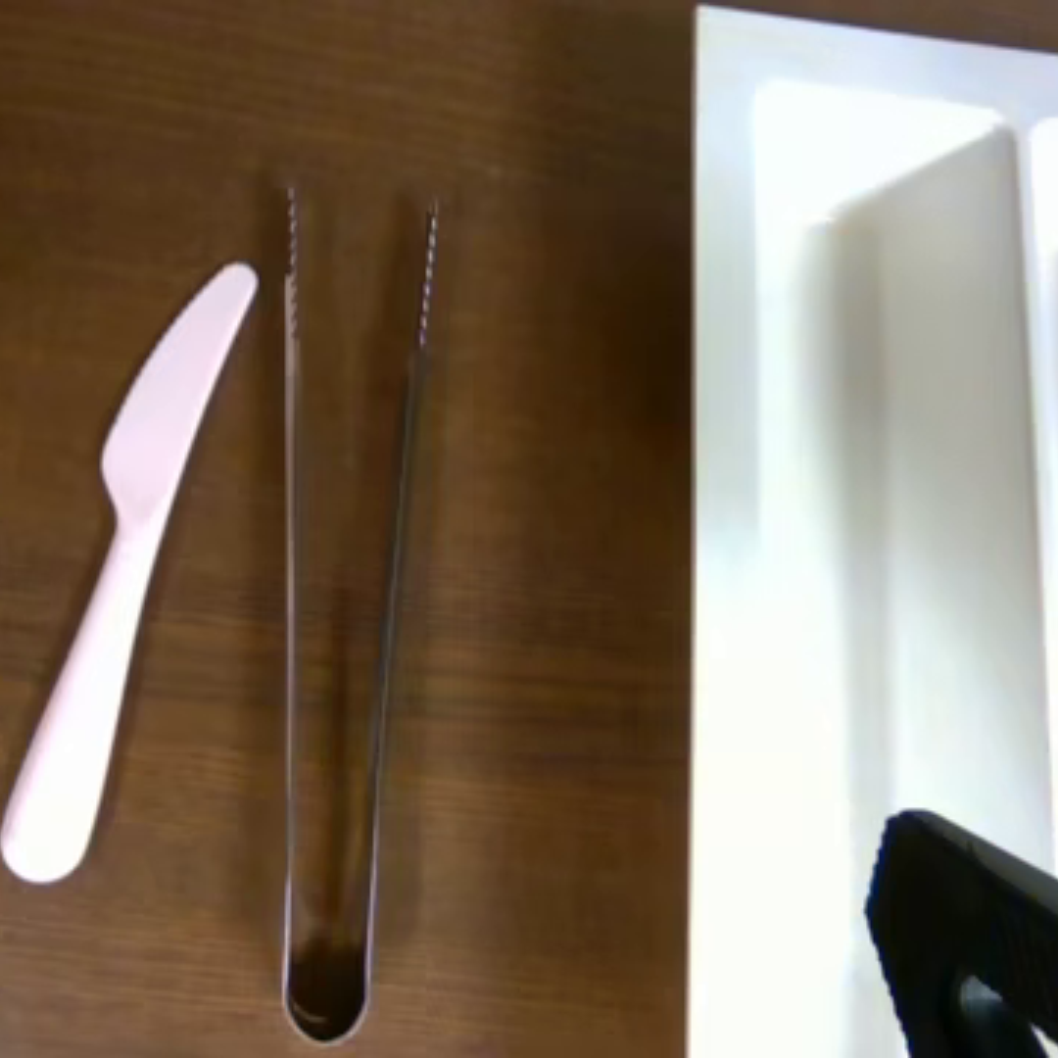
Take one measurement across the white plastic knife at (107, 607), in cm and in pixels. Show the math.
Actual span ≈ 16.4 cm
Endpoints: (26, 879), (203, 288)
Apparent span = √((203 - 26)² + (879 - 288)²) = 617 px
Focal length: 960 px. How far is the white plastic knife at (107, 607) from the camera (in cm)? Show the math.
Depth = focal length · actual span / apparent span = 960 · 16.4 / 617 = 25.5 cm
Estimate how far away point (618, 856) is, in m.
0.258
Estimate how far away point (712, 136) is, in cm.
24.4
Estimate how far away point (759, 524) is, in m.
0.227
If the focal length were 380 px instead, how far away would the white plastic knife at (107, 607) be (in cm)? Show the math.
Depth = focal length · actual span / apparent span = 380 · 16.4 / 617 = 10.1 cm
